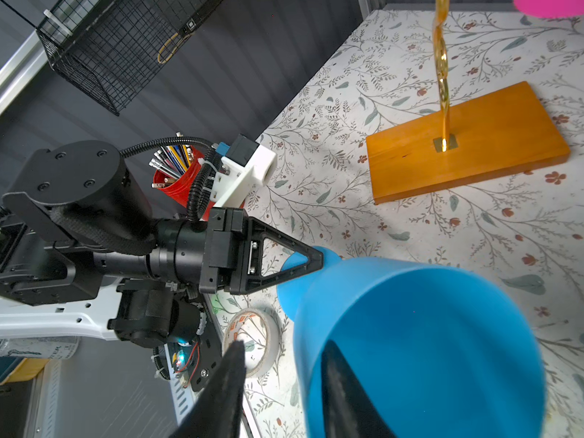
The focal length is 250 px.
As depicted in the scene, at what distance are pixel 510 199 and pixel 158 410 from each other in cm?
59.9

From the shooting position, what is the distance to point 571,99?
1.037 feet

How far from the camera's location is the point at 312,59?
2.110ft

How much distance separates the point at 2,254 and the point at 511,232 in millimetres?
503

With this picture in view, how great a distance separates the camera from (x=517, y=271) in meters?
0.27

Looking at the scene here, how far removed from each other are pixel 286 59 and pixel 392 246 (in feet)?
1.66

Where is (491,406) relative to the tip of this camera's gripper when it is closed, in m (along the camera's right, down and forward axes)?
(0.083, 0.022, 0.007)

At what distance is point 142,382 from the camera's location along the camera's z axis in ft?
1.50

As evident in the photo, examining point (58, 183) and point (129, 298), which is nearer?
point (58, 183)

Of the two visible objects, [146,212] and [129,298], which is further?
[129,298]

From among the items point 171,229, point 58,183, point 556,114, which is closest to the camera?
point 58,183

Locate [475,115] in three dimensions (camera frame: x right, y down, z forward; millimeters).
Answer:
(255, -134, 346)

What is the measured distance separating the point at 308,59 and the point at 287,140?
9.45 inches

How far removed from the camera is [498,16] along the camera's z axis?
0.42 m

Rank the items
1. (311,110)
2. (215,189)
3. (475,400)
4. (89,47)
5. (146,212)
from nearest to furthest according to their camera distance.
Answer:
(475,400), (146,212), (215,189), (89,47), (311,110)

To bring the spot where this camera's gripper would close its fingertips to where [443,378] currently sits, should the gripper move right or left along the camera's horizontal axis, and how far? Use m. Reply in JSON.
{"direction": "right", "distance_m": 0.075}

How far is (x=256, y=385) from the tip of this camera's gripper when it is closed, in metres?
0.32

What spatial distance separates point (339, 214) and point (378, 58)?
0.35m

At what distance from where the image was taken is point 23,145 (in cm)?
43.0

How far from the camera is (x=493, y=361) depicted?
0.342 ft

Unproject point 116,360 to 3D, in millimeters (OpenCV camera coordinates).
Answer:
(-379, 284, 520)

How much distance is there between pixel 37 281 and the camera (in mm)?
193

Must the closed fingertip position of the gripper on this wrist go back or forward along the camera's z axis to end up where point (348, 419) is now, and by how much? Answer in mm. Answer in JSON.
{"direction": "back", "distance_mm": 34}

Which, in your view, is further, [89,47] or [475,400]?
[89,47]

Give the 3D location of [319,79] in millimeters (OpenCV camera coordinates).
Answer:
(67, -316, 593)

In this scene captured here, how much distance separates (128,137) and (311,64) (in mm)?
480

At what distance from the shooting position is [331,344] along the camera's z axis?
0.293ft
